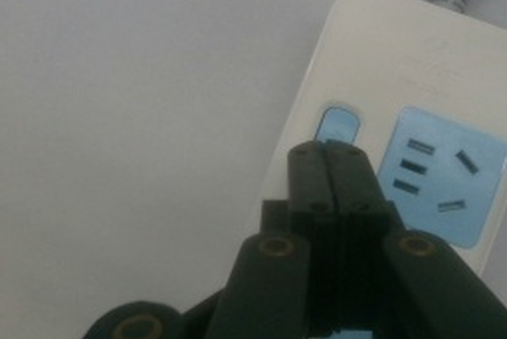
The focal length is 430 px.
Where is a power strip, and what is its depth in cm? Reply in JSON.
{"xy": [420, 155], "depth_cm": 13.0}
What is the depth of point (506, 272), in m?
0.15
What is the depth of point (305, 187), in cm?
8.6
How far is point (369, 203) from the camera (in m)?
0.08
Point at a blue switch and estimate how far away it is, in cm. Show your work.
Pixel: (337, 125)
Edge pixels: (319, 120), (357, 130)
Size in the image = sqrt((357 - 319)^2 + (130 - 120)^2) = 39 px
Real size: about 1.2 cm
Distance from the camera = focal length * real size / size in the image = 430 * 1.2 / 39 = 13.2 cm
